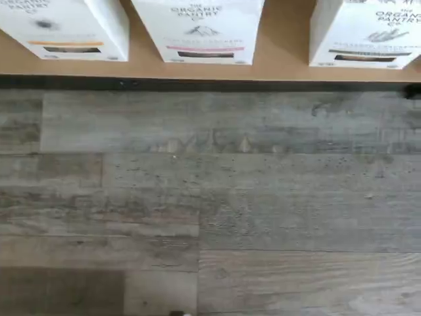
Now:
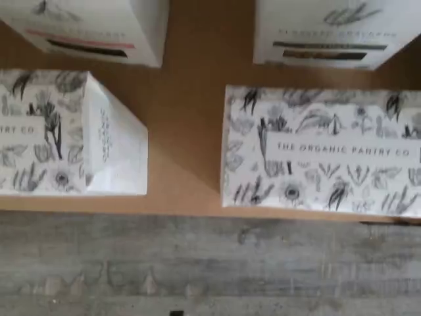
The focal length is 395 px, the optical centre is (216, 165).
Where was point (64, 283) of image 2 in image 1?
[181, 144]
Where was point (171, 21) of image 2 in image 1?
out of view
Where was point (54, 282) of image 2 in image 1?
[174, 143]
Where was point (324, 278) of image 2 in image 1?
[379, 140]
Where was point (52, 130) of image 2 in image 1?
out of view
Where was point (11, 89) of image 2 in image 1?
out of view
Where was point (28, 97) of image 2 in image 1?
out of view
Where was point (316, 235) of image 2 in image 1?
[373, 108]
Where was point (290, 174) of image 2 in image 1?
out of view
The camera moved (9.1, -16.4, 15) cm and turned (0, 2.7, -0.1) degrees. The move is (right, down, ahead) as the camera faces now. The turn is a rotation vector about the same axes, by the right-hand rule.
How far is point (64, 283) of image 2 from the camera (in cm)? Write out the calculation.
Same point in image 1: (181, 144)
Lens distortion: small
Corrected for the turn = (181, 144) rotated by (0, -2.7, 0.1) degrees = (162, 144)
Disparity in y = 144 − 283 = -139 px
Pixels from centre = 144 − 165 = -21 px
Depth = (focal length × move down − pixels from centre × move ahead) / disparity = (395 × (-16.4) − (-21) × 15) / (-139) = (-6478 − (-315)) / (-139) = -6163 / (-139) = 44.3 cm
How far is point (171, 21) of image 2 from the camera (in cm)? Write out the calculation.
Same point in image 1: out of view, so can't triangulate
Depth ≈ 39.5 cm
